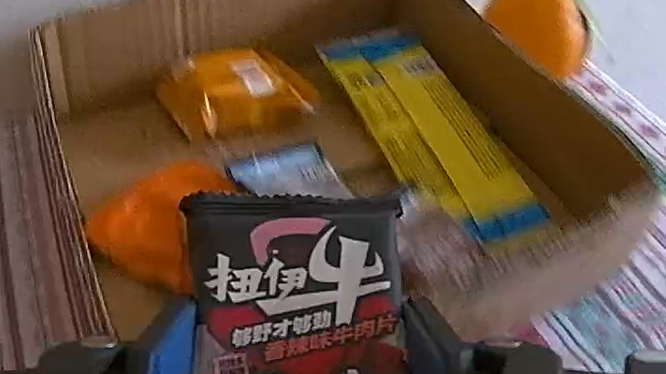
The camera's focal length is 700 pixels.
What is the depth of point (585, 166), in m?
0.343
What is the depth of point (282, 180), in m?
0.346
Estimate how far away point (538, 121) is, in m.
0.371
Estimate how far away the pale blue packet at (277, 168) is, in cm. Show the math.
True size ~ 5.6 cm
Edges: (227, 167), (336, 171)
Apparent size = sqrt((336 - 227)**2 + (171 - 167)**2) = 109 px
Distance = focal length * true size / apparent size = 700 * 5.6 / 109 = 36.0 cm
